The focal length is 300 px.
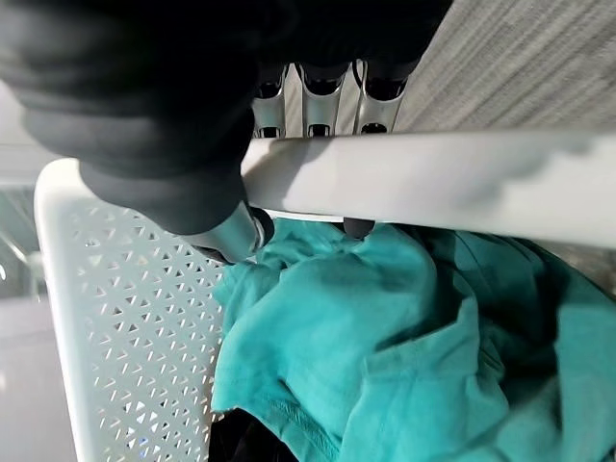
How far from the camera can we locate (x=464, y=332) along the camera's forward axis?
0.131 m

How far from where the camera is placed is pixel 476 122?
753mm

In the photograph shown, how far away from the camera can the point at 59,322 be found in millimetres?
167

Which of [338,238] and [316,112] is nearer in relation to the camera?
[316,112]

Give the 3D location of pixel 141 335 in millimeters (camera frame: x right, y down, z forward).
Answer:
(-104, 62, 205)

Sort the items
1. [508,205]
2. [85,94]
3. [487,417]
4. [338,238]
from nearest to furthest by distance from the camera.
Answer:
[85,94]
[508,205]
[487,417]
[338,238]

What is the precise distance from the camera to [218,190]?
0.248ft

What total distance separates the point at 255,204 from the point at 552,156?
8.0cm

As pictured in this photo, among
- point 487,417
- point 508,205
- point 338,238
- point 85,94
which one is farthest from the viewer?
point 338,238

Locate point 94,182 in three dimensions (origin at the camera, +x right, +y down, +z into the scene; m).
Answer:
(-0.046, -0.014, 0.070)

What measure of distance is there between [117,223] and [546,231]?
18.6 centimetres

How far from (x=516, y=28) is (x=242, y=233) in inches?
35.12

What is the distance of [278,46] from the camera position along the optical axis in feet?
0.217

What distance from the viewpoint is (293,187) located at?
0.325ft

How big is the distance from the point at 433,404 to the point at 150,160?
0.132 metres

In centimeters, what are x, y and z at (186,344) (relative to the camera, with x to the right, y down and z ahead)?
(-8.4, 7.7, 23.3)

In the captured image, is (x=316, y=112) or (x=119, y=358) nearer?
(x=316, y=112)

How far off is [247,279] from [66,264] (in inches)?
4.01

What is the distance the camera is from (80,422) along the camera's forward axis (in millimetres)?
210

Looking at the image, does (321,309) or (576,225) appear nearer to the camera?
(576,225)

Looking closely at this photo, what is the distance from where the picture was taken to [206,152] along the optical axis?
0.215 feet

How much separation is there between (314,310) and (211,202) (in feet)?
0.271

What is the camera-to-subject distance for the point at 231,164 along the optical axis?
0.244 ft
